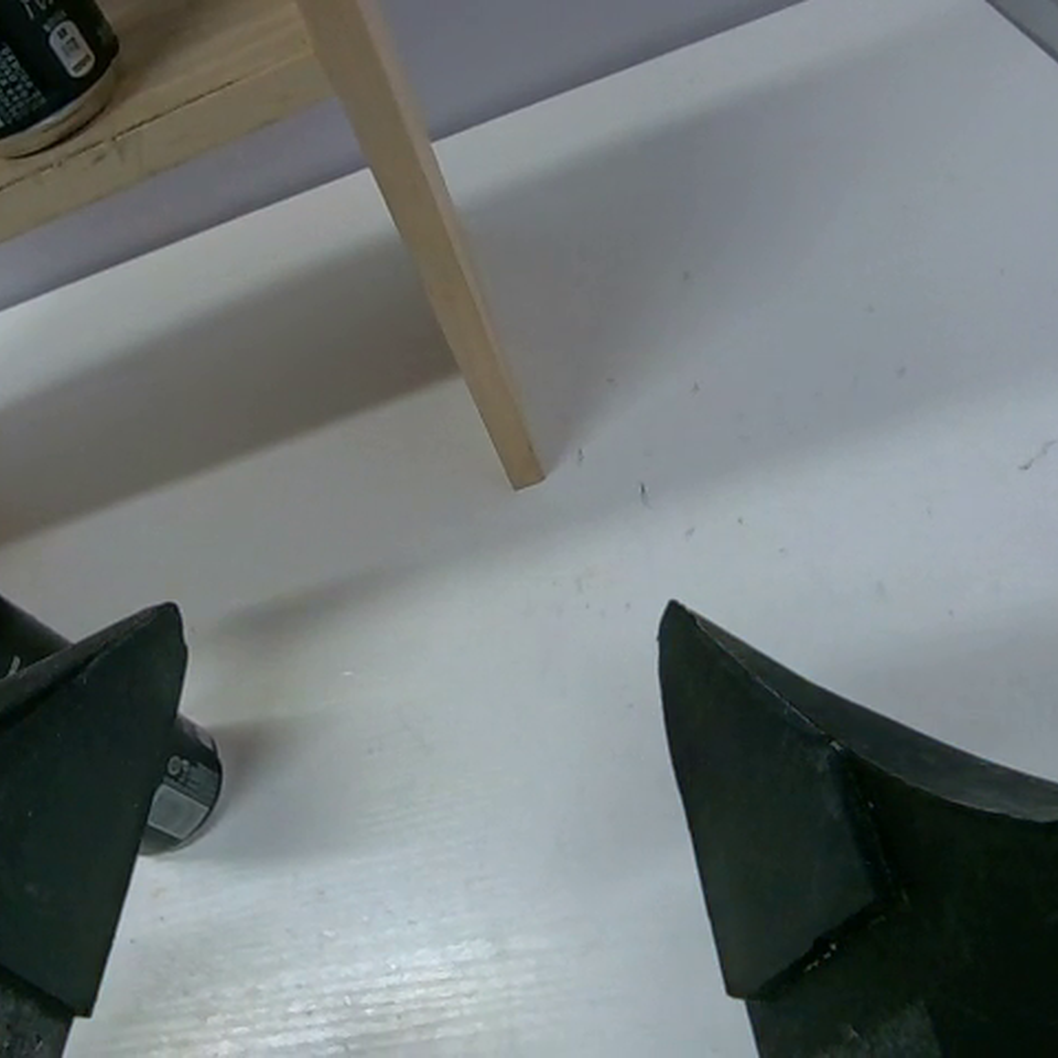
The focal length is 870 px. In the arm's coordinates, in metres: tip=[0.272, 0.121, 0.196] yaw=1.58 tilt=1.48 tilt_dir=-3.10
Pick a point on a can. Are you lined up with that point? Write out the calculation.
Can: at (16, 76)
Spot straight below the gripper: (624, 874)
Gap right in the image ≈ -0.103 m
Gap up in the image ≈ 0.163 m
Image right, in the arm's axes = (cos(yaw), sin(yaw)) = (cos(1.58), sin(1.58)) = (-0.009, 1.000)
Image up, in the arm's axes = (-sin(yaw), cos(yaw)) = (-1.000, -0.009)
Move = gap right × image right + gap up × image up = -0.103 × (-0.009, 1.000) + 0.163 × (-1.000, -0.009) = (-0.162, -0.104) m
Goal = tip + move = (0.272, 0.121) + (-0.162, -0.104) = (0.110, 0.017) m
Distance to move = √((-0.162)² + (-0.104)²) = 0.193 m
Lined up (within 0.02 m)? 0.193 ≥ 0.02, so no
